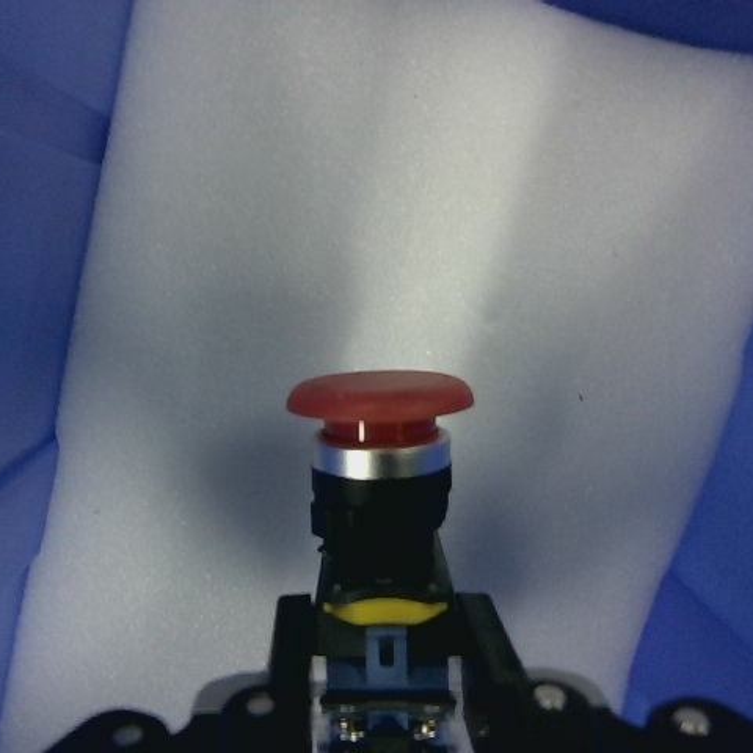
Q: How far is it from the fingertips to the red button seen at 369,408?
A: around 52 millimeters
